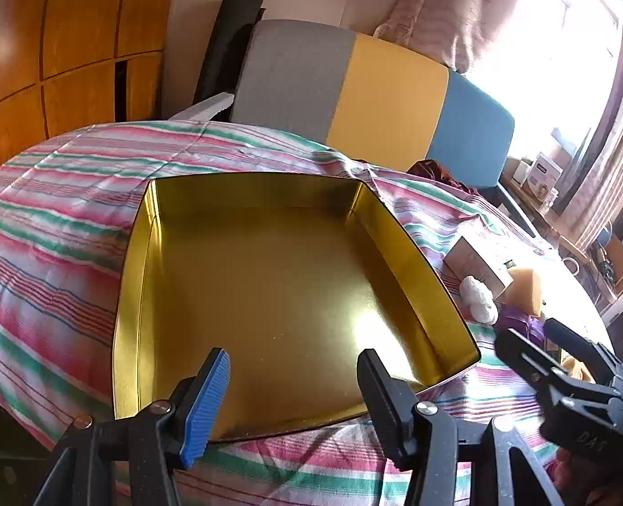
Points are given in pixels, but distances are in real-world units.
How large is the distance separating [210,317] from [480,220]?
0.555 m

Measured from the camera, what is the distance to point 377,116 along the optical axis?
35.77 inches

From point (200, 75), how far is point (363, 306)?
1.150 m

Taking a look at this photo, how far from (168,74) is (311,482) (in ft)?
5.090

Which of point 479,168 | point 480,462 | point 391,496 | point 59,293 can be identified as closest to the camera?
point 480,462

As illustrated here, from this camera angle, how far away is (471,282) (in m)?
0.315

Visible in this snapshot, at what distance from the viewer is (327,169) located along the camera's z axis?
484 millimetres

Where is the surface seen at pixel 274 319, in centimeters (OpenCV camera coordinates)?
(-3.3, 5.9, 24.1)

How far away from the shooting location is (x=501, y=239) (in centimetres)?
53.7

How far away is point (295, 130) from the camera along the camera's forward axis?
96.1 cm

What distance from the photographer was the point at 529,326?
286 millimetres

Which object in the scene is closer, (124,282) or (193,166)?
(124,282)

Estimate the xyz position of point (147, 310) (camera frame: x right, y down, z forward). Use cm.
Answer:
(-14.5, 4.9, 21.1)

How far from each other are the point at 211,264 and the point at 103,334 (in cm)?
12.8

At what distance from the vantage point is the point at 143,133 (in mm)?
466

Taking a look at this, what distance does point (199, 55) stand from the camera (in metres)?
0.987

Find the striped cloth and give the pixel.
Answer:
(51, 235)

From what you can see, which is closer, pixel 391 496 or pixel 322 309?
pixel 391 496

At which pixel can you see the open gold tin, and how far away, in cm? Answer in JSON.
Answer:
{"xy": [281, 289], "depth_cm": 26.7}
